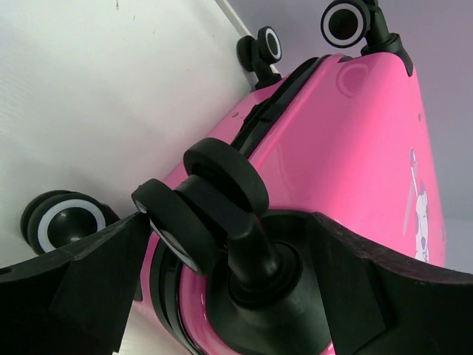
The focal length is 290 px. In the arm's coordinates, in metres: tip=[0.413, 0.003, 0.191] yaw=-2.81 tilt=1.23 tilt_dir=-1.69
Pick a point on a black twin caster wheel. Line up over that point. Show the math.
Black twin caster wheel: at (60, 217)
Spot straight below the gripper: (226, 210)
Error right in the image ≈ -0.031 m
Error up in the image ≈ -0.004 m
Image right, in the arm's axes = (cos(yaw), sin(yaw)) = (cos(-2.81), sin(-2.81)) = (-0.946, -0.326)
Image up, in the arm's axes = (-sin(yaw), cos(yaw)) = (0.326, -0.946)
Move = error right * image right + error up * image up = -0.031 * (-0.946, -0.326) + (-0.004) * (0.326, -0.946) = (0.028, 0.014) m
Target = tip + move = (0.413, 0.003) + (0.028, 0.014) = (0.441, 0.017) m
Length of the move = sqrt(0.028^2 + 0.014^2) = 0.031 m
Lined up to begin with (within 0.02 m)? 0.031 >= 0.02, so no
